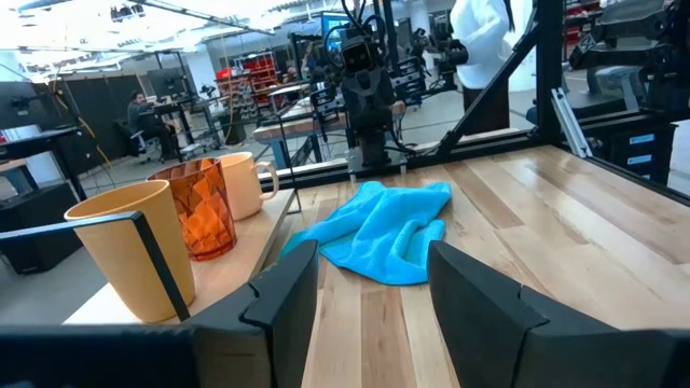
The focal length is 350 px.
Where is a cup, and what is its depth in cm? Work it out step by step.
Position in the image: (245, 197)
Opposite edges: (246, 152), (257, 211)
Size in pixels = sqrt((257 - 246)^2 + (211 - 152)^2) = 60 px
True size: about 9.5 cm
Depth = focal length * true size / size in pixels = 350 * 9.5 / 60 = 55.4 cm
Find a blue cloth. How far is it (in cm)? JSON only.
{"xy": [374, 236], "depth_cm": 47.7}
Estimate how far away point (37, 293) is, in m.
2.598
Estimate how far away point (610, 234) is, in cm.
40.4
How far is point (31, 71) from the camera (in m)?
4.054
